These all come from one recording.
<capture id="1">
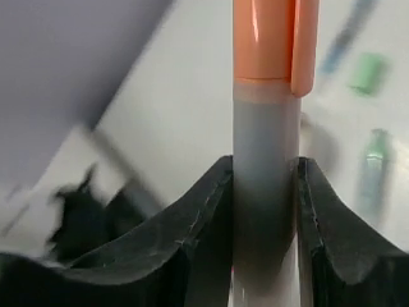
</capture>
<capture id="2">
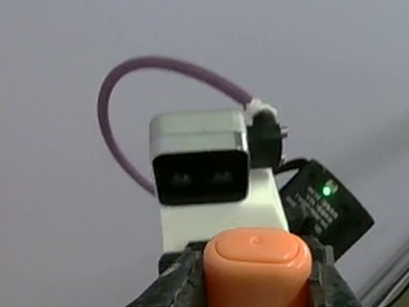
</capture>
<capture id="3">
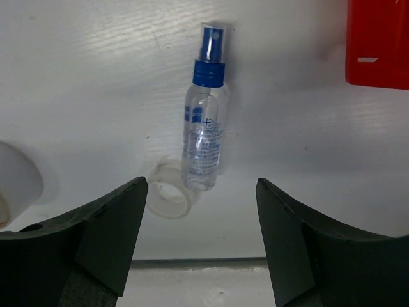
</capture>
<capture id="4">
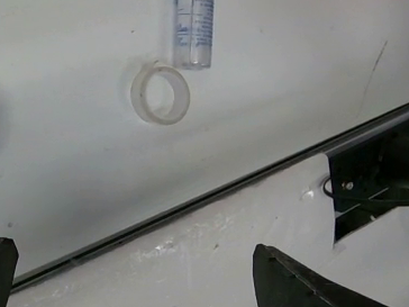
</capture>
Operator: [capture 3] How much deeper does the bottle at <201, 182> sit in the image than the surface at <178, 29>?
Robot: About 0.03 metres.
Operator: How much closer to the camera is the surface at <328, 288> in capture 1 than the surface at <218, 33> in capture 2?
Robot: 0.65 metres.
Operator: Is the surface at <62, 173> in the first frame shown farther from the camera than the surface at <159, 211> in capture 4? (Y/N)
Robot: Y.
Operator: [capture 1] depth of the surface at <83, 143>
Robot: About 0.83 metres.
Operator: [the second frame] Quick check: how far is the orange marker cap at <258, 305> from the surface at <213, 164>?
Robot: About 0.14 metres.
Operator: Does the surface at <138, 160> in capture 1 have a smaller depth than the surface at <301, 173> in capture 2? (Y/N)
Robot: N.
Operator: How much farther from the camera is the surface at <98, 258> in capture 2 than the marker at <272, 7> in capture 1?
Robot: 0.69 metres.
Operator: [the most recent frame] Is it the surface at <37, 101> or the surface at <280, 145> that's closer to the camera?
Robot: The surface at <37, 101>.
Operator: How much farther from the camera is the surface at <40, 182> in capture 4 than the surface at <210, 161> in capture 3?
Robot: 0.14 metres.
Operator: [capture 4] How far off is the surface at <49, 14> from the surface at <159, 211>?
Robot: About 0.20 metres.
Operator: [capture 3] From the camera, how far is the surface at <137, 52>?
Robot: About 0.20 metres.
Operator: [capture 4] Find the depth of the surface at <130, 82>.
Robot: About 0.39 metres.
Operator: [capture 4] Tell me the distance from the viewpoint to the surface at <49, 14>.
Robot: About 0.35 metres.
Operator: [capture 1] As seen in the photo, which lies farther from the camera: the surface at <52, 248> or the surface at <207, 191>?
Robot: The surface at <52, 248>.
